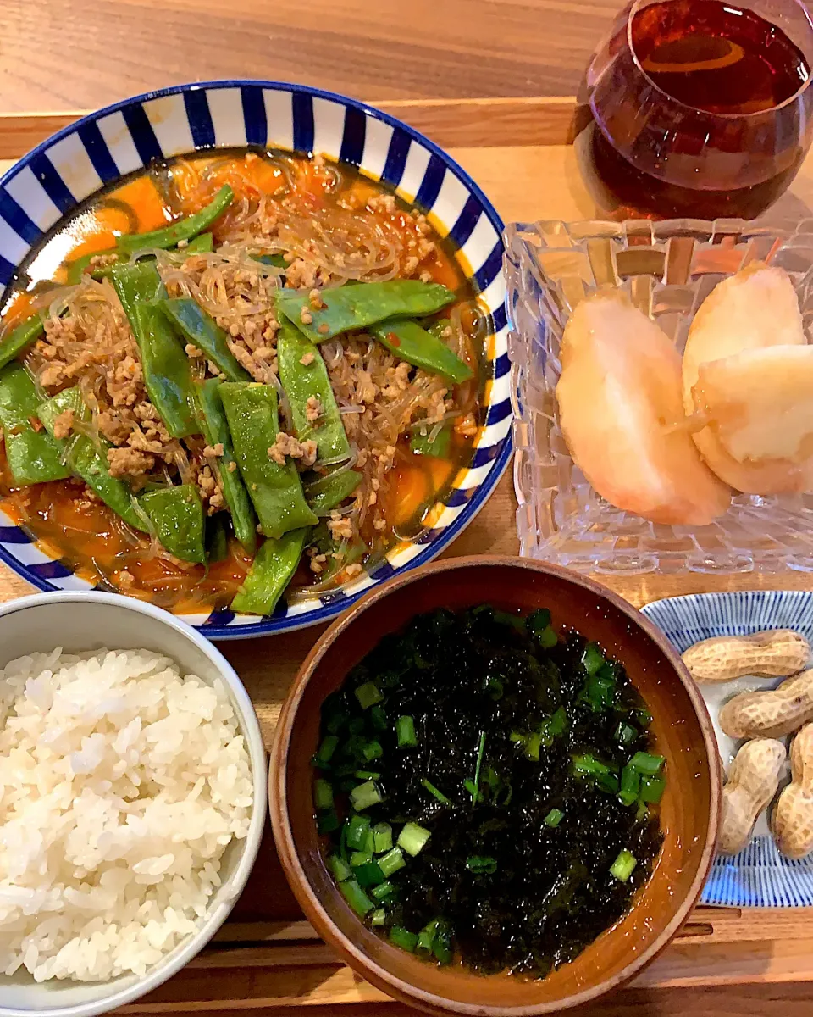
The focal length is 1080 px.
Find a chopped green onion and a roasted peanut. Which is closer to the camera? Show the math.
Chopped green onion: at (478, 767), depth ≈ 28.9 cm
Roasted peanut: at (749, 791), depth ≈ 32.6 cm
Compare the depths: 28.9 < 32.6
Closer to the camera: chopped green onion
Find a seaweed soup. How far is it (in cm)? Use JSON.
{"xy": [487, 791], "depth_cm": 28.7}
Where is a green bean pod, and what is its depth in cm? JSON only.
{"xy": [360, 305], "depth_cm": 34.8}
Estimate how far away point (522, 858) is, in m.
0.28
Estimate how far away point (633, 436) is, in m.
0.30
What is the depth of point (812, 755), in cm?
33.6
